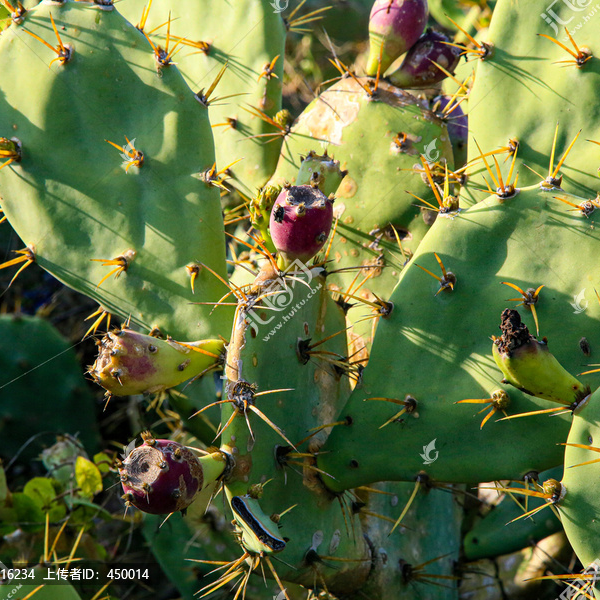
If I'm looking through this camera, how far away is the prickly pear fruit near 150,362?
[a] 52.3 cm [b] 105.3 cm [c] 212.1 cm
[a]
What's the depth of pixel 524,408 in this frame?
[a] 18.1 cm [b] 31.3 cm [c] 54.0 cm
[c]
Find the distance between the green cactus pad near 294,415 and the red cactus fruit near 161,477.
[a] 10.7 cm [b] 36.5 cm [c] 19.8 cm [d] 5.8 cm
[a]
Guess how far the red cactus fruit near 161,477 is from the lens.
[a] 272.2 cm [b] 85.2 cm [c] 152.3 cm [d] 47.6 cm
[d]
What's the front-to-back distance from pixel 111,68 to pixel 263,49, relative to the camera?
[a] 10.1 cm [b] 31.6 cm [c] 17.9 cm
[a]
